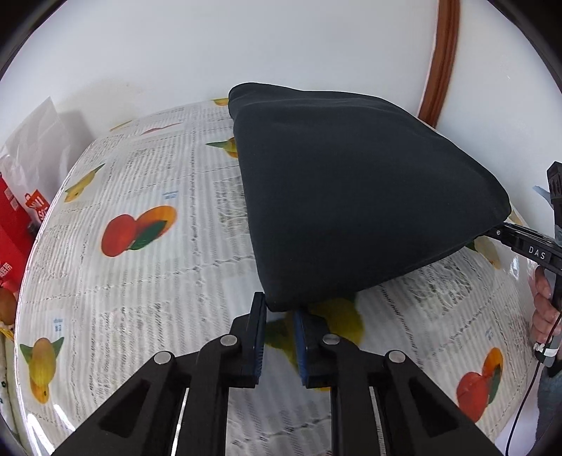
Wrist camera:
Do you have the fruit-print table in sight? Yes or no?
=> yes
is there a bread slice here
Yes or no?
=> no
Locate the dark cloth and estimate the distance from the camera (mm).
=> (351, 196), 130 millimetres
